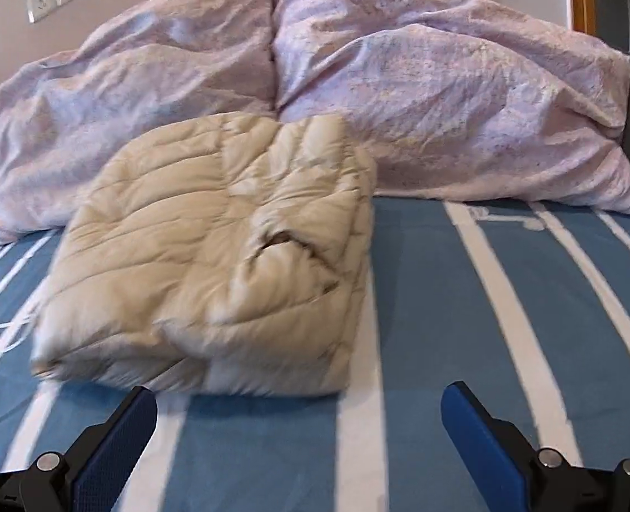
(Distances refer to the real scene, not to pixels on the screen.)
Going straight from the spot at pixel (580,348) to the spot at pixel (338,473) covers 0.214 m.
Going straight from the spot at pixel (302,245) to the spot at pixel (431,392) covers 0.126 m.
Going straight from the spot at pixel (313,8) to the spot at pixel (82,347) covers 0.448 m.
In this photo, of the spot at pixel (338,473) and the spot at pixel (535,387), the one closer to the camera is the spot at pixel (338,473).
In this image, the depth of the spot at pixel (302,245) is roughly 0.198 m.
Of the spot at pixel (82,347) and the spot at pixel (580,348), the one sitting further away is the spot at pixel (580,348).
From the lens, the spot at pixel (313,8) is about 0.361 m away.
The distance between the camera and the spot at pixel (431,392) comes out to 0.202 m.
